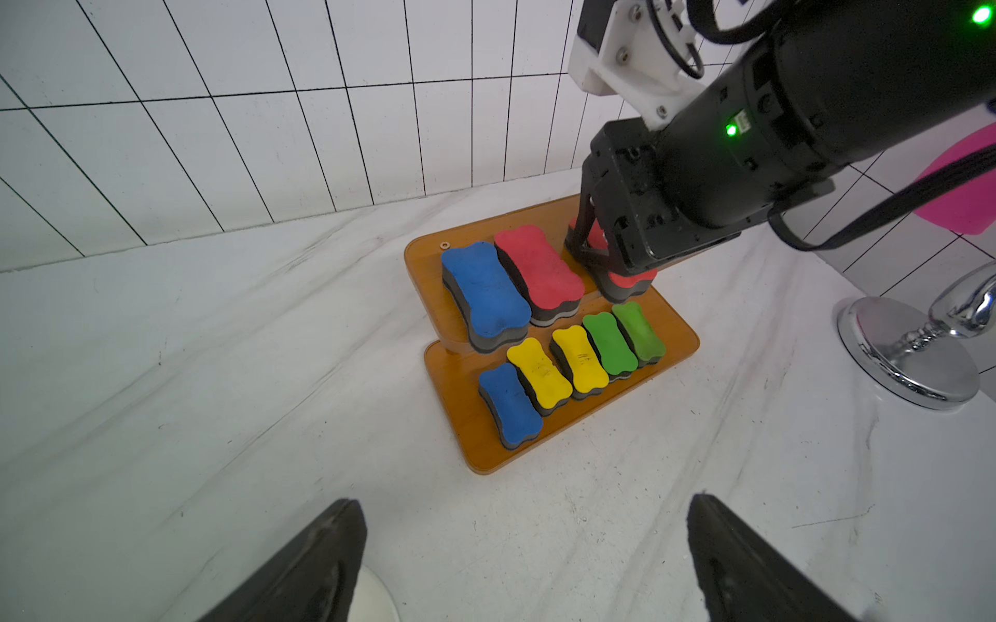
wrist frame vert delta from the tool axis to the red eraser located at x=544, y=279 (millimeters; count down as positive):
-6
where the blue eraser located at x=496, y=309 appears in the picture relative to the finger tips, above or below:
above
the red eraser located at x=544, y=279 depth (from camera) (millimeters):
219
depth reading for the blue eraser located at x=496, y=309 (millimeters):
201
